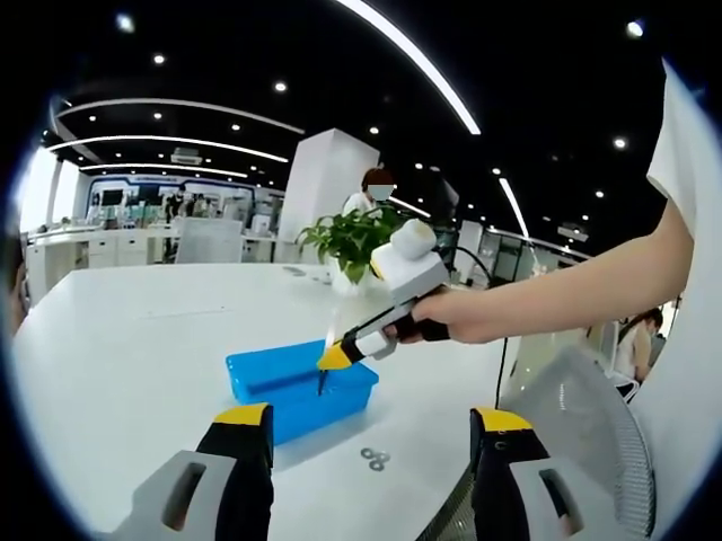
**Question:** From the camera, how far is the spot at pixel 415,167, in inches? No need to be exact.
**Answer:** Approximately 155 in.

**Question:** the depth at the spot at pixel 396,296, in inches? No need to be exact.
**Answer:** Estimated at 10 in.

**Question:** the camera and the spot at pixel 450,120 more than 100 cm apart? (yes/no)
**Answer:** Yes

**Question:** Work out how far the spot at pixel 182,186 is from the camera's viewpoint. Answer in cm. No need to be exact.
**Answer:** The spot at pixel 182,186 sits about 342 cm away.

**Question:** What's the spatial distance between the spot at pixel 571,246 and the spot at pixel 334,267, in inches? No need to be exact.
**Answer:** About 219 in, straight-line.

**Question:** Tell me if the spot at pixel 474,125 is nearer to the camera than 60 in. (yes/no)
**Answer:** No

